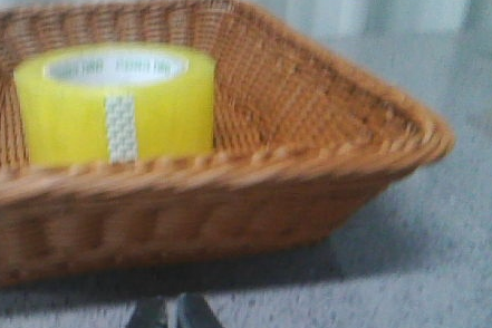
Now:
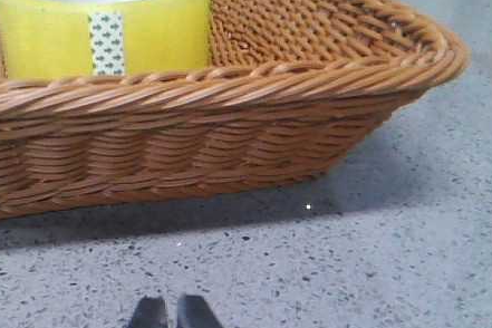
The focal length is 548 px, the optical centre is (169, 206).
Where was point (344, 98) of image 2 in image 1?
[339, 177]
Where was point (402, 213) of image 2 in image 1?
[400, 278]
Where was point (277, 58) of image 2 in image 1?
[278, 129]
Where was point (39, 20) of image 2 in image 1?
[59, 98]
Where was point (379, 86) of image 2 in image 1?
[372, 166]
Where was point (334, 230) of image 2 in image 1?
[336, 294]
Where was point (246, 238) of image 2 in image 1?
[251, 302]
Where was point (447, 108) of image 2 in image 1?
[442, 174]
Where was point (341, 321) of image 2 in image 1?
out of view
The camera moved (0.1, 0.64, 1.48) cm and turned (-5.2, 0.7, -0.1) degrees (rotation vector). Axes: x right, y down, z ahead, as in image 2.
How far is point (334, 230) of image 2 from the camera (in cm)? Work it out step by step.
Match in image 1: (336, 294)
Lens distortion: small
Without the rotation = (336, 294) rotated by (5.2, -0.7, 0.1) degrees = (327, 244)
Parallax in y = 244 - 230 = 14 px
Pixels from centre = 244 - 206 = 38 px
Depth = (focal length * move down - pixels from centre * move ahead) / parallax = (548 * 0.64 - 38 * 1.48) / 14 = (350.72 - 56.24) / 14 = 294.48 / 14 = 21.0 cm
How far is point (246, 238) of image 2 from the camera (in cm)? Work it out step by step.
Match in image 1: (251, 302)
Lens distortion: small
Without the rotation = (251, 302) rotated by (5.2, -0.7, 0.1) degrees = (243, 251)
Parallax in y = 251 - 238 = 13 px
Pixels from centre = 251 - 206 = 45 px
Depth = (focal length * move down - pixels from centre * move ahead) / parallax = (548 * 0.64 - 45 * 1.48) / 13 = (350.72 - 66.6) / 13 = 284.12 / 13 = 21.9 cm
